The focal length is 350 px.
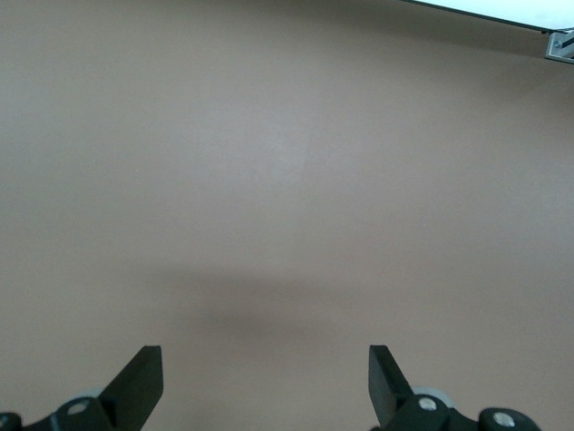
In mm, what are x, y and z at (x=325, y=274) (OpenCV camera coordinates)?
(65, 101, 599)

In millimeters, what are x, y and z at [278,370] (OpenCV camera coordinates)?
(-14, 271, 609)

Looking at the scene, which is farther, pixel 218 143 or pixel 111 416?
pixel 218 143

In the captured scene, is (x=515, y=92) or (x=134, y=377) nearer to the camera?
(x=134, y=377)

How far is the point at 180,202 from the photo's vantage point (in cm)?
57.9

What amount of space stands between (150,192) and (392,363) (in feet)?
1.713

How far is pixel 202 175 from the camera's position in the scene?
576mm

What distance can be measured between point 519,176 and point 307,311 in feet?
1.424

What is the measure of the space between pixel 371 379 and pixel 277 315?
47.1 centimetres

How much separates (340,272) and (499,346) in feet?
1.047

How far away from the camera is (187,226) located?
58.2 centimetres

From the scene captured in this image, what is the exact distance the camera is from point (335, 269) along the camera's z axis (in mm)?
599

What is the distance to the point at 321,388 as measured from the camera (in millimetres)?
612

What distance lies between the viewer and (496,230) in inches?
23.87

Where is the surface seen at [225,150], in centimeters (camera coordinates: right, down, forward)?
(-10.1, -10.6, 57.5)

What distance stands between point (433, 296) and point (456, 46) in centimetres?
42.4

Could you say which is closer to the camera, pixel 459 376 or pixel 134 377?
pixel 134 377

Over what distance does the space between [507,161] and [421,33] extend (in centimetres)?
26.3

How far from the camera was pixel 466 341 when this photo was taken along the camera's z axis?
0.615 m

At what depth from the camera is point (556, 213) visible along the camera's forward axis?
607 mm

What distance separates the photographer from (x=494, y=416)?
0.310 feet
